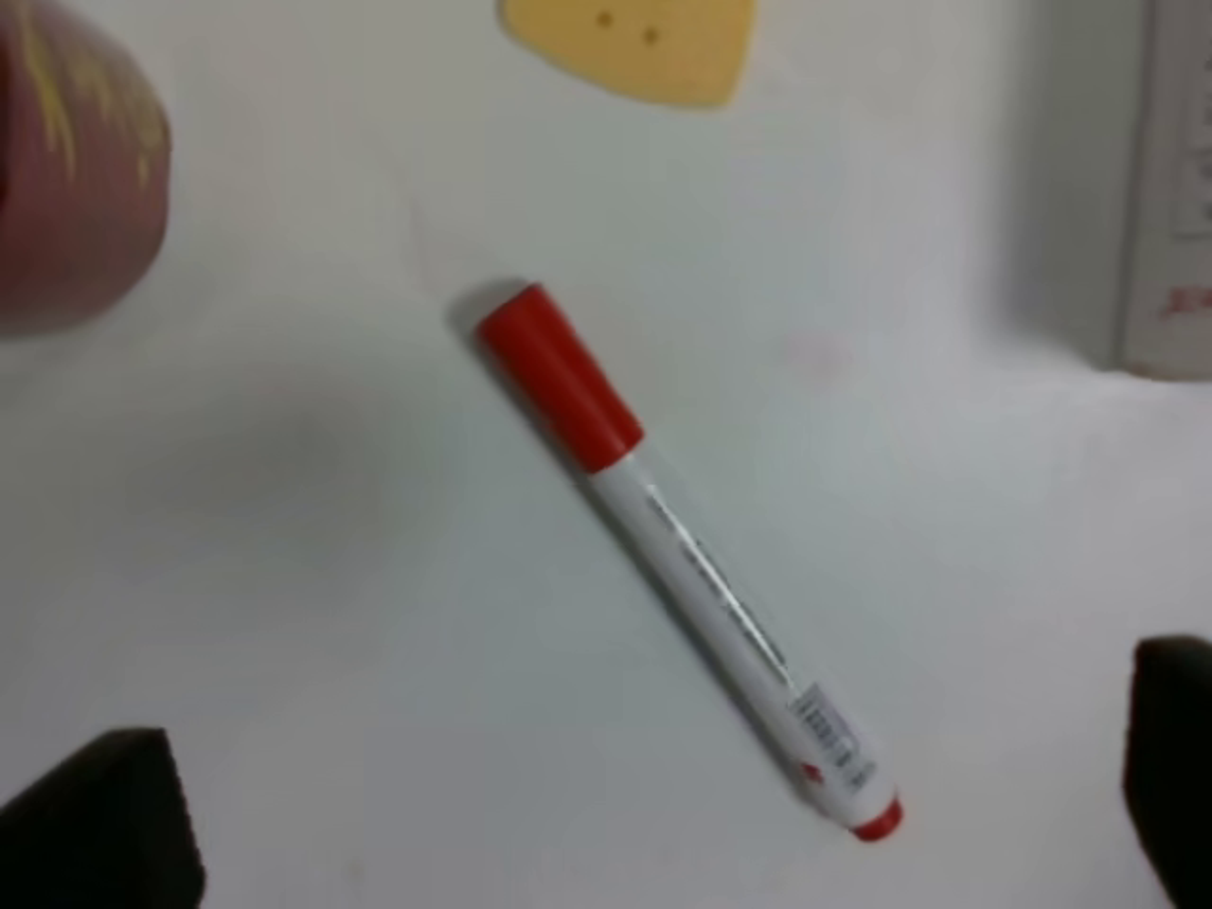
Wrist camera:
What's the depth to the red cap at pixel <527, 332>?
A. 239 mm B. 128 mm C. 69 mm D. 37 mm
A

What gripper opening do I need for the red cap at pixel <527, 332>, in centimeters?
1.5 cm

